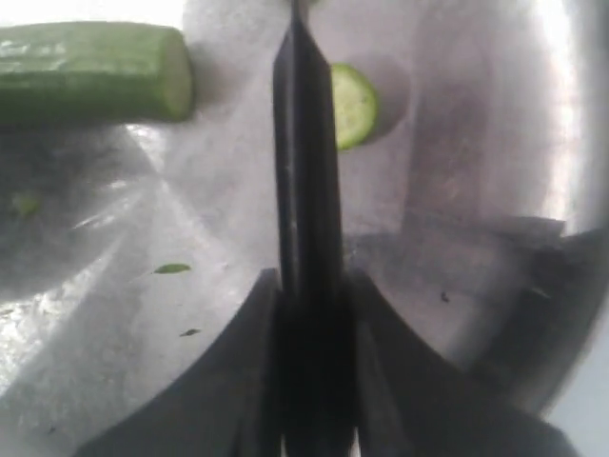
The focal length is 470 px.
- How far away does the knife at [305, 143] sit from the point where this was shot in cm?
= 10.4
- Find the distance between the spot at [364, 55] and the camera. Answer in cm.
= 15.6
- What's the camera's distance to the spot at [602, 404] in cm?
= 15.3
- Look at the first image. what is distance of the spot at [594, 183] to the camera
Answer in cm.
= 15.0
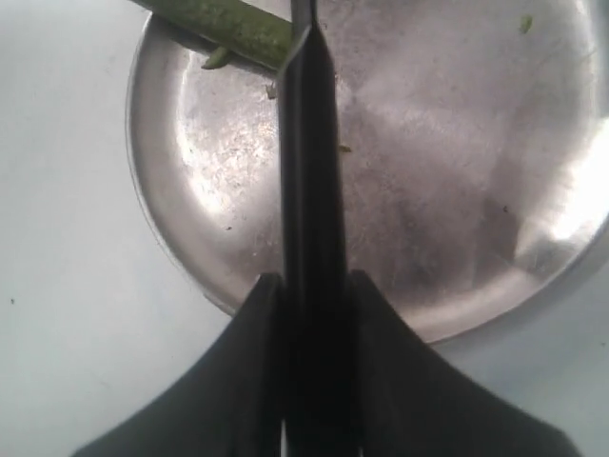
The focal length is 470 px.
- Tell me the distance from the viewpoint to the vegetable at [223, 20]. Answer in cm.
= 25.5
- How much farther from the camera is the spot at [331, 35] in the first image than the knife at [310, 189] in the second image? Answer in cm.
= 4.9
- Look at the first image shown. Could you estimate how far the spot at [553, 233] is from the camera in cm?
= 15.3
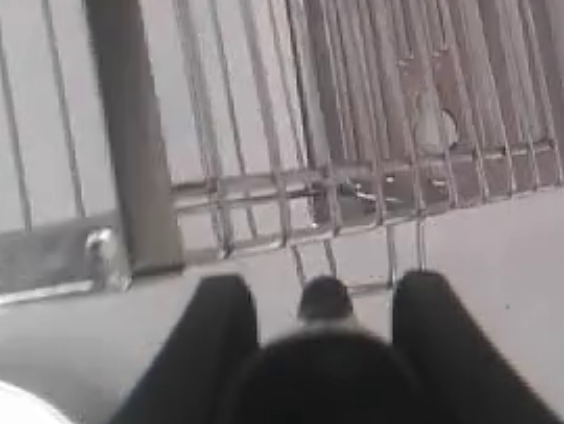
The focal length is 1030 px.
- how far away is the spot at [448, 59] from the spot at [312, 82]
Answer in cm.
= 6.0
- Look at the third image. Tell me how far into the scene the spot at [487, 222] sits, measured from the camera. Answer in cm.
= 37.2
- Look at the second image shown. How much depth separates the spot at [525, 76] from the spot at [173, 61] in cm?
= 5.1
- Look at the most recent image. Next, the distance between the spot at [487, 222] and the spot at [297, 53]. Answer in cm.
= 10.7
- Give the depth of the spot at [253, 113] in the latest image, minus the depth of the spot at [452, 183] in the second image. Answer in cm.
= 20.6
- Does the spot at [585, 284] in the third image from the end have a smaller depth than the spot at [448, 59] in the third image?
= Yes.
